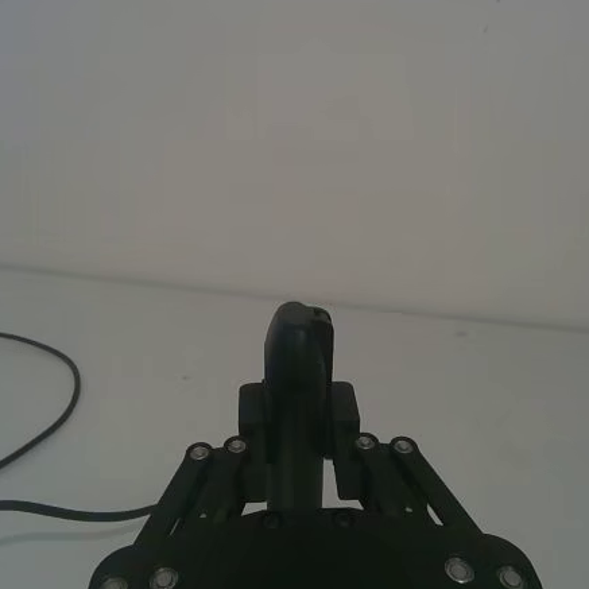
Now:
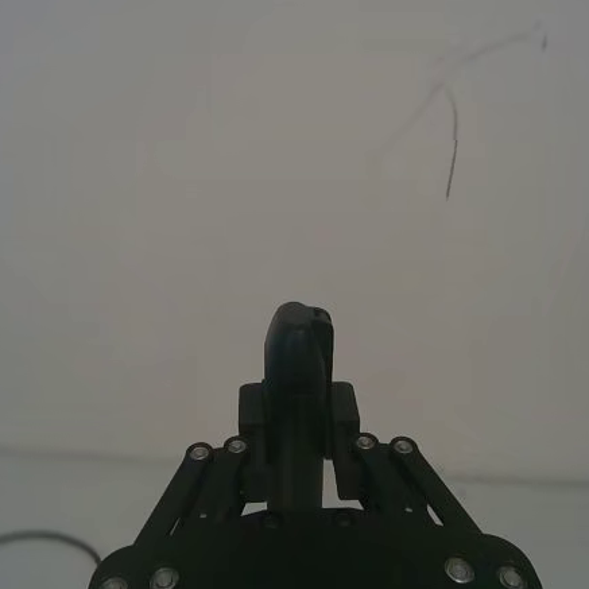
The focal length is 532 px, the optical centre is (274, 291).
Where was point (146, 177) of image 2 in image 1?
out of view
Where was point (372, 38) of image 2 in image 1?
out of view
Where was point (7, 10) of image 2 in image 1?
out of view
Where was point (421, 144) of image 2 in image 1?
out of view
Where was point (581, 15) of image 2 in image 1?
out of view
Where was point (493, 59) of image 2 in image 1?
out of view
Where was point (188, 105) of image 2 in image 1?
out of view
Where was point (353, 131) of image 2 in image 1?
out of view
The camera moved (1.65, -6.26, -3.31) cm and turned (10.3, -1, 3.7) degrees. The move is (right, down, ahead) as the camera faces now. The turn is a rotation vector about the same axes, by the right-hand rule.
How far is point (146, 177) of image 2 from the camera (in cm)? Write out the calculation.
In image 1: out of view, so can't triangulate
Estimated depth ≈ 42.8 cm
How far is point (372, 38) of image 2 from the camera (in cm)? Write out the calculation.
In image 1: out of view, so can't triangulate
Estimated depth ≈ 39.0 cm
